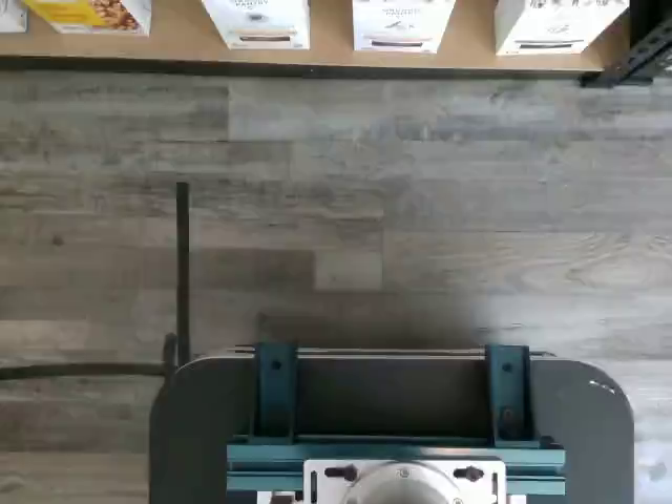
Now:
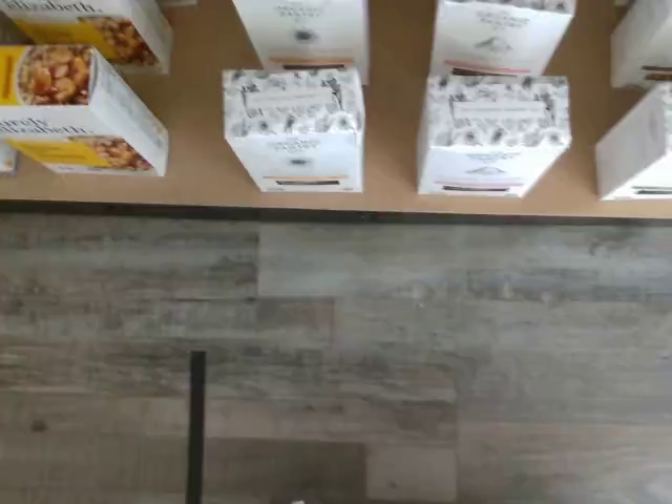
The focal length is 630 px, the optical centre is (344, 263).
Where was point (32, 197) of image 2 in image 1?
[41, 53]
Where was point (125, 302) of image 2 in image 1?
[121, 143]
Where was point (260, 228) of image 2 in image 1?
[229, 82]
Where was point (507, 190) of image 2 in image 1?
[421, 45]
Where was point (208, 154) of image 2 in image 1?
[183, 17]
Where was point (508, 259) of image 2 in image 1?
[427, 108]
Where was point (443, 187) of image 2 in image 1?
[371, 42]
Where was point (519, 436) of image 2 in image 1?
[430, 242]
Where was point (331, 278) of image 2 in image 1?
[287, 124]
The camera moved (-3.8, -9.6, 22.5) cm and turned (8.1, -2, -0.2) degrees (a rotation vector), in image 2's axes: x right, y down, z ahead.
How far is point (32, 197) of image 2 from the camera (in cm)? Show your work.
In image 1: (41, 53)
Lens distortion: small
Corrected for the turn = (41, 53) rotated by (-8.1, 2, 0.2) degrees = (78, 150)
Parallax in y = 150 - 197 = -47 px
Pixels from centre = 150 - 263 = -113 px
Depth = (focal length · move down - pixels from centre · move ahead) / parallax = (630 · (-9.6) - (-113) · 22.5) / (-47) = (-6048 - (-2542.5)) / (-47) = -3505.5 / (-47) = 74.6 cm
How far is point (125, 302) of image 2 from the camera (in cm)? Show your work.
In image 1: (121, 143)
Lens distortion: small
Corrected for the turn = (121, 143) rotated by (-8.1, 2, 0.2) degrees = (149, 234)
Parallax in y = 234 - 302 = -68 px
Pixels from centre = 234 - 263 = -29 px
Depth = (focal length · move down - pixels from centre · move ahead) / parallax = (630 · (-9.6) - (-29) · 22.5) / (-68) = (-6048 - (-652.5)) / (-68) = -5395.5 / (-68) = 79.3 cm
